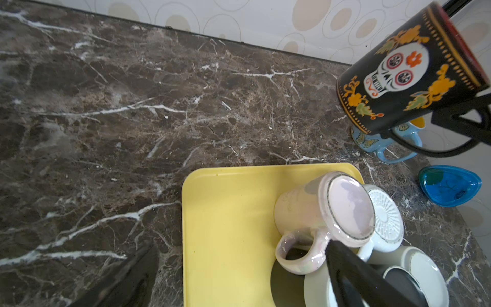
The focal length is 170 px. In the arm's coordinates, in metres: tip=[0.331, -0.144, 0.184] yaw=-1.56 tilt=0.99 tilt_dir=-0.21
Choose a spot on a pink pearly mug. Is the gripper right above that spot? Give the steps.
Pink pearly mug: at (343, 207)
Going straight down, the gripper lands at: (202, 253)
Error right in the picture ≈ 0.142 m
Error up in the picture ≈ 0.042 m
Picture right, in the arm's axes = (cos(yaw), sin(yaw)) = (cos(-1.56), sin(-1.56)) = (0.011, -1.000)
Picture up, in the arm's axes = (-sin(yaw), cos(yaw)) = (1.000, 0.011)
Move = error right × picture right + error up × picture up = 0.142 × (0.011, -1.000) + 0.042 × (1.000, 0.011) = (0.044, -0.142) m
Goal = tip + move = (0.331, -0.144) + (0.044, -0.142) = (0.375, -0.286) m
Distance to move = √(0.044² + (-0.142)²) = 0.149 m
Lined up (within 0.02 m)? 0.149 ≥ 0.02, so no
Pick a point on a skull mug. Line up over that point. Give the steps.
Skull mug: at (409, 69)
Going straight down, the gripper lands at: (202, 253)
Error right in the picture ≈ 0.128 m
Error up in the picture ≈ 0.125 m
Picture right, in the arm's axes = (cos(yaw), sin(yaw)) = (cos(-1.56), sin(-1.56)) = (0.011, -1.000)
Picture up, in the arm's axes = (-sin(yaw), cos(yaw)) = (1.000, 0.011)
Move = error right × picture right + error up × picture up = 0.128 × (0.011, -1.000) + 0.125 × (1.000, 0.011) = (0.126, -0.127) m
Goal = tip + move = (0.331, -0.144) + (0.126, -0.127) = (0.457, -0.271) m
Distance to move = √(0.126² + (-0.127)²) = 0.179 m
Lined up before moving (within 0.02 m)? 0.179 ≥ 0.02, so no
